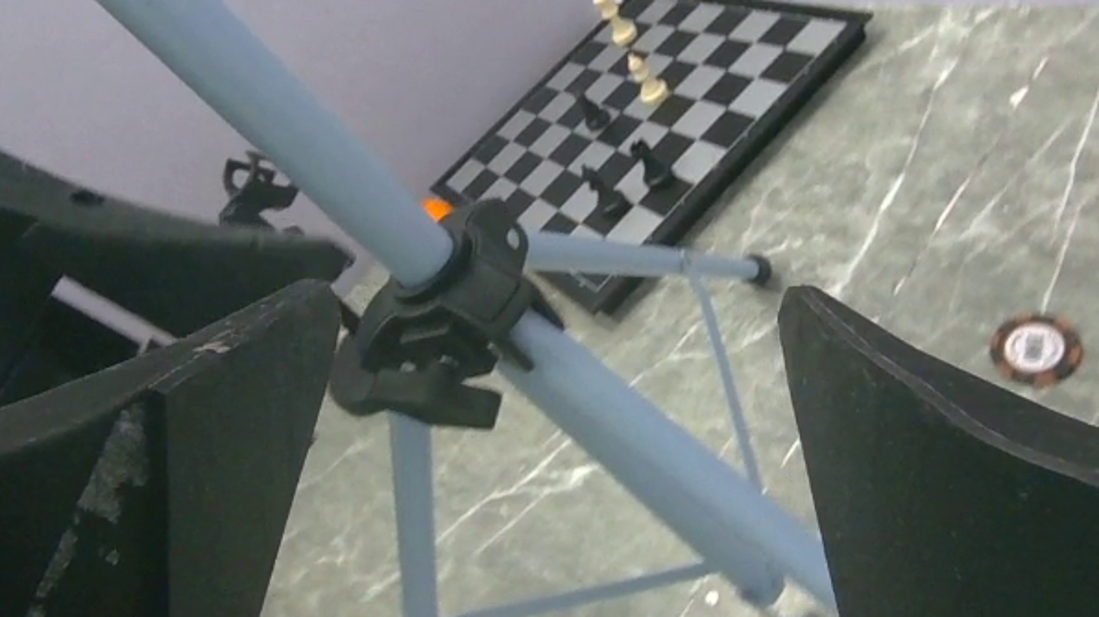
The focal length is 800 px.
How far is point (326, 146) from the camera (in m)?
0.197
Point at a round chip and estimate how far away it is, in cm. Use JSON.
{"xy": [1035, 344], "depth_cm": 39.4}
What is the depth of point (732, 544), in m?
0.223
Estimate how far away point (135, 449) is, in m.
0.085
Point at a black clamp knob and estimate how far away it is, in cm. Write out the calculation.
Pixel: (431, 338)
Opposite edges: (398, 411), (523, 233)
Apparent span = √((523 − 398)² + (411 − 233)²) = 218 px
Physical span ≈ 6.1 cm
Distance from the camera = focal length × physical span / apparent span = 800 × 6.1 / 218 = 22.4 cm
